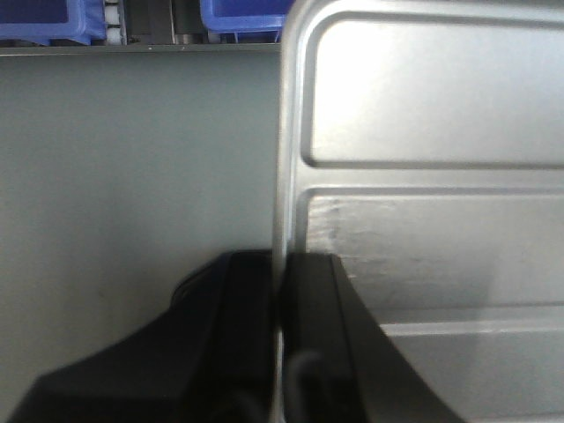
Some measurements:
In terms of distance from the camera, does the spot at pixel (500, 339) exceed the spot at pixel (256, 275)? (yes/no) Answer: yes
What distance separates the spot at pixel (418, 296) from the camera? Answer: 5.7 inches
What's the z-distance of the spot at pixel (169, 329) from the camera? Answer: 3.0 inches
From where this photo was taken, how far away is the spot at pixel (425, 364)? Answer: 5.6 inches
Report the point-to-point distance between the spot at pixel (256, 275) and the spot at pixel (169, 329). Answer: 1.1 inches
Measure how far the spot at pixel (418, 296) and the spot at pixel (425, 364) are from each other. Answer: 0.9 inches
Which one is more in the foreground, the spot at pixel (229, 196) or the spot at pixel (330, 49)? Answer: the spot at pixel (330, 49)
